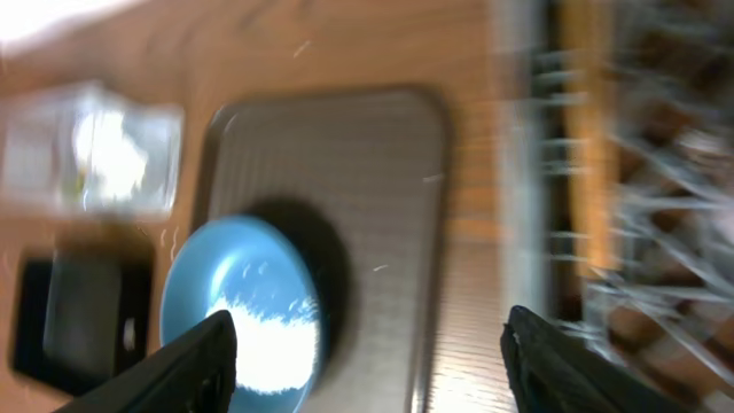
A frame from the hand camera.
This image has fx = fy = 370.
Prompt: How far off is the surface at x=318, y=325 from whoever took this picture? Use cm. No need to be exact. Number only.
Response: 33

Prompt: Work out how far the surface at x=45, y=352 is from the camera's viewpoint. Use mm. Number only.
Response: 578

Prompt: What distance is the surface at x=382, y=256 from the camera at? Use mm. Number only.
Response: 336

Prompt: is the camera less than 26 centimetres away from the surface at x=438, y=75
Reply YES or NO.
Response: NO

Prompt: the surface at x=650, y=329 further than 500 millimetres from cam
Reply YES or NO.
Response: NO

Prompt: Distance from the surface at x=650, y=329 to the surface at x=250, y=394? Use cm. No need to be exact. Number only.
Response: 35

